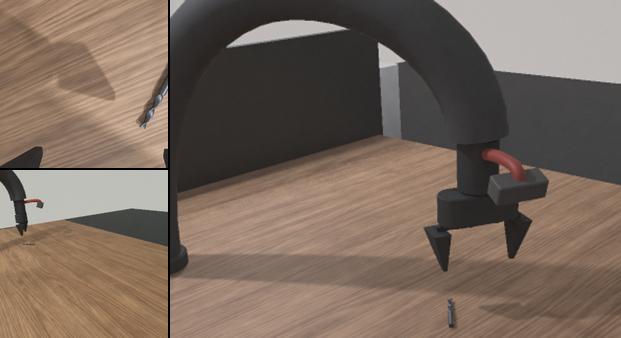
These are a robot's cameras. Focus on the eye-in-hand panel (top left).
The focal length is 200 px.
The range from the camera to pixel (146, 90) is 17.1 cm.
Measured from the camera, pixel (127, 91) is 17.3 cm away.
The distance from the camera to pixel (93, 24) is 15.7 cm.
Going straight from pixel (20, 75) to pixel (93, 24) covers 7.6 cm.
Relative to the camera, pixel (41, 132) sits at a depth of 19.5 cm.
